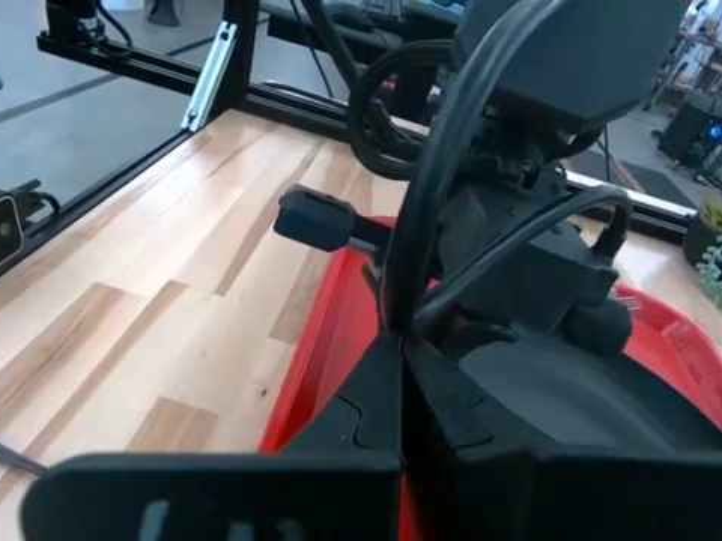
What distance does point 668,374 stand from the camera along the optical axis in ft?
1.425

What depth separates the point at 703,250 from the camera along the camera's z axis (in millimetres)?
624

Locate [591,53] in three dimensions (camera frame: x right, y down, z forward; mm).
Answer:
(68, -64, 145)

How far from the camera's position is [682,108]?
4.805 m

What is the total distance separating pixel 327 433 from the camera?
0.062m

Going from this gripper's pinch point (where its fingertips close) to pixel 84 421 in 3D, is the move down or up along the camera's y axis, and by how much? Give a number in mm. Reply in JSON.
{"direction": "down", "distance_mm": 61}

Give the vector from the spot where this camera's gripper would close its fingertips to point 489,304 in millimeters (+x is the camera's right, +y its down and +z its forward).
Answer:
(41, -7, 74)

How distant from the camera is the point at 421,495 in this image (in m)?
0.080

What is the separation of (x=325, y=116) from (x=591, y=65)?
0.592 metres

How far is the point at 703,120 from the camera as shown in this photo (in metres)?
4.687

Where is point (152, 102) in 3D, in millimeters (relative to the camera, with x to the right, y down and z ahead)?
(-1194, -959, 2725)

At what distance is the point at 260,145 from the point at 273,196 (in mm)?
124

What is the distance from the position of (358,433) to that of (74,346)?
286mm

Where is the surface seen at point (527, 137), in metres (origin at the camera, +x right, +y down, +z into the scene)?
(0.068, -0.055, 0.204)

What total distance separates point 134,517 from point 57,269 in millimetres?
358

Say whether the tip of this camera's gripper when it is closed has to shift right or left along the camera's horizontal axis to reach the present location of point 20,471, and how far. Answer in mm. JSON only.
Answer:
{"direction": "left", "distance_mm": 170}

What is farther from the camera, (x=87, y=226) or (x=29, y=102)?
(x=29, y=102)

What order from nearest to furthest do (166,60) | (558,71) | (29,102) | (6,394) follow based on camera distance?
1. (558,71)
2. (6,394)
3. (166,60)
4. (29,102)

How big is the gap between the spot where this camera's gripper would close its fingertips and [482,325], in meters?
0.091

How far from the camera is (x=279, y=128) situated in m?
0.658

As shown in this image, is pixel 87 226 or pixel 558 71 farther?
pixel 87 226

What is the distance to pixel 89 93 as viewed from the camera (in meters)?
2.625

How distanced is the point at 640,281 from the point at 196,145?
540 mm

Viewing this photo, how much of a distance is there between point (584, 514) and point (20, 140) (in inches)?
104.21

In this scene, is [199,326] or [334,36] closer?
[199,326]

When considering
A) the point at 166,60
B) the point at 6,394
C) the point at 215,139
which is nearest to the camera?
the point at 6,394

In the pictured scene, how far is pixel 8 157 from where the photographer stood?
1973 mm
